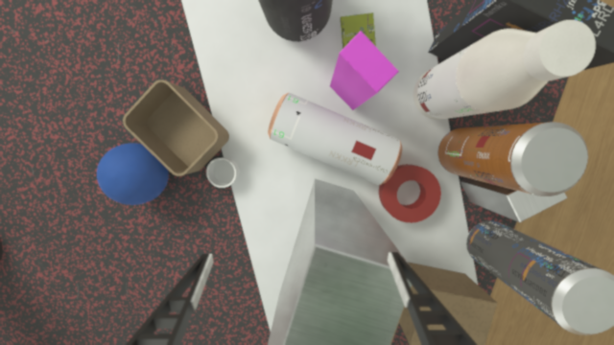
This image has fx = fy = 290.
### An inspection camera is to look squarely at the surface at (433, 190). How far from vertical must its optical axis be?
around 0 deg

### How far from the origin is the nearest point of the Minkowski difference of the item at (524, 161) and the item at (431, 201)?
around 16 millimeters

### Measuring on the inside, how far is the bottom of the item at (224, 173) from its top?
around 16 millimeters

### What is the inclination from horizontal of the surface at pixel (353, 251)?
around 89 deg

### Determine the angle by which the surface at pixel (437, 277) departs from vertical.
around 0 deg

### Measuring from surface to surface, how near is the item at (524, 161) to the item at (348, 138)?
around 49 millimeters

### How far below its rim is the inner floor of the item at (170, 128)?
around 39 millimeters

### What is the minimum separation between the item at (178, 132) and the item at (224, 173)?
around 6 millimeters

